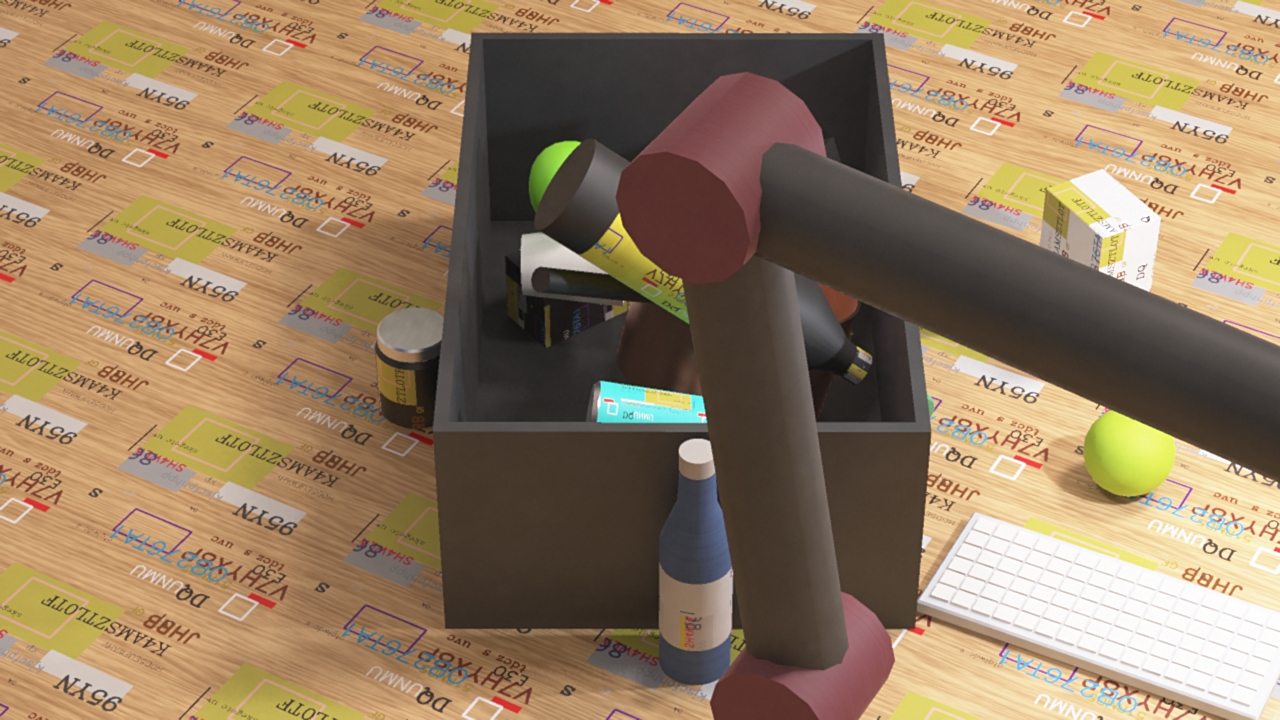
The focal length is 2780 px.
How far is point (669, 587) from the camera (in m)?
2.255
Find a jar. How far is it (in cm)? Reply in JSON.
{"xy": [409, 366], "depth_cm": 252.0}
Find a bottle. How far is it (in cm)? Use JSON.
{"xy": [695, 576], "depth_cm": 223.5}
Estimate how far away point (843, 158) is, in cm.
277.2
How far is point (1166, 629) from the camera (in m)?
2.339
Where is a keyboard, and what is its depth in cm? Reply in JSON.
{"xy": [1108, 617], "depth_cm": 235.0}
